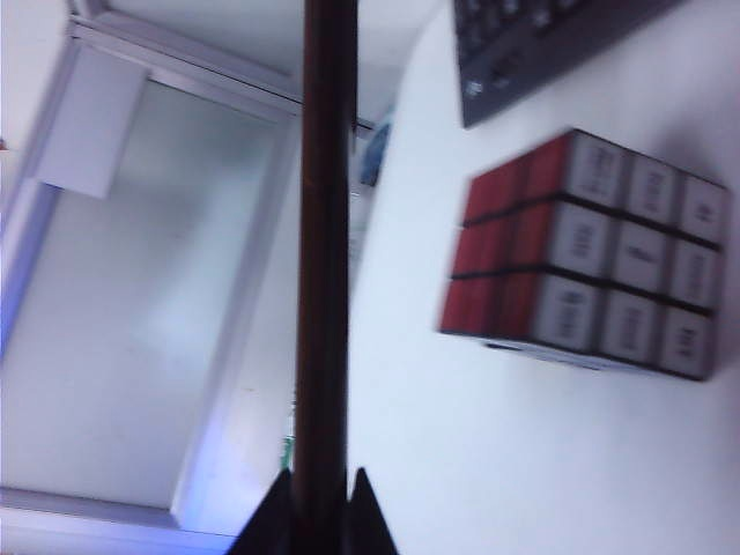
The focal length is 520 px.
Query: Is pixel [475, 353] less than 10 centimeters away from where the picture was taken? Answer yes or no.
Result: no
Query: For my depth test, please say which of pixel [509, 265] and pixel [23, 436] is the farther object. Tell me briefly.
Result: That would be pixel [23, 436].
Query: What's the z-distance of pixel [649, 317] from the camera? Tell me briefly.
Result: Somewhere near 14 centimeters.
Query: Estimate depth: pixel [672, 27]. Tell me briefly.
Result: 20 centimeters from the camera.
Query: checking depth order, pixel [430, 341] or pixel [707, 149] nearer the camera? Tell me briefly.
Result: Pixel [707, 149] is nearer the lens.
